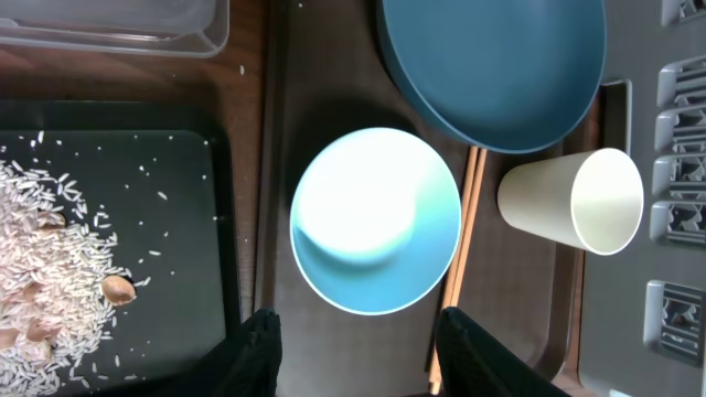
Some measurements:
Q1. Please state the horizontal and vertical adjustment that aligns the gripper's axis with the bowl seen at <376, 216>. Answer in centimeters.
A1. right: 1.6 / down: 6.0

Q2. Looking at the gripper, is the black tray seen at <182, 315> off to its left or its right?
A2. left

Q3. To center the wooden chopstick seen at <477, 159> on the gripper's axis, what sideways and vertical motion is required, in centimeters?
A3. right: 10.5 / down: 3.3

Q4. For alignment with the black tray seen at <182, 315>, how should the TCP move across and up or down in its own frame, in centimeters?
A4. left: 11.2 / down: 9.7

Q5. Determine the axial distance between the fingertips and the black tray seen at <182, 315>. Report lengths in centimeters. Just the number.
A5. 10.3

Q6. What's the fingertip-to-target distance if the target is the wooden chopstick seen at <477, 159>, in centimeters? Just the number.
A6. 24.9

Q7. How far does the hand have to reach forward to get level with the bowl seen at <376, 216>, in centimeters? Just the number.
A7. 17.0

